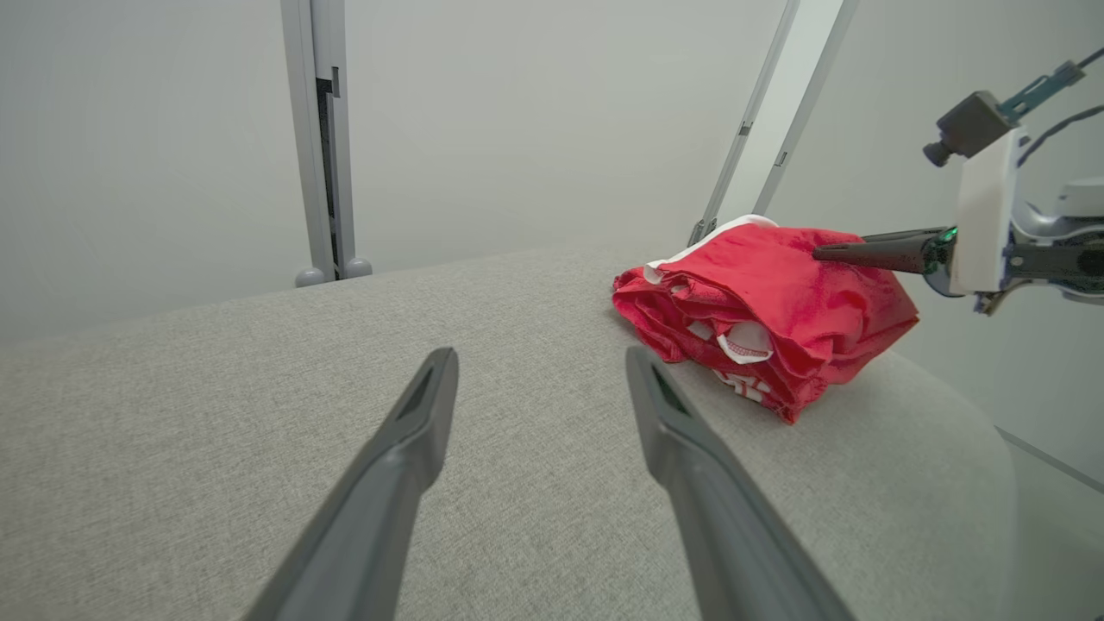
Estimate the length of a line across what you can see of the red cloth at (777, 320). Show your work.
Real size ≈ 13.9 cm
Opposite edges: (712, 239), (828, 384)
Size in the image = √((828 − 712)² + (384 − 239)²) = 186 px
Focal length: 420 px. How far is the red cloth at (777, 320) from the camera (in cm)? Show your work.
Depth = focal length × real size / size in the image = 420 × 13.9 / 186 = 31.4 cm
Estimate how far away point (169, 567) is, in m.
0.15
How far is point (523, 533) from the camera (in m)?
0.19
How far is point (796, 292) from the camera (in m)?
0.30
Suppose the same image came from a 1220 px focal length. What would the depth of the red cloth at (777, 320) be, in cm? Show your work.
Depth = focal length × real size / size in the image = 1220 × 13.9 / 186 = 91.2 cm
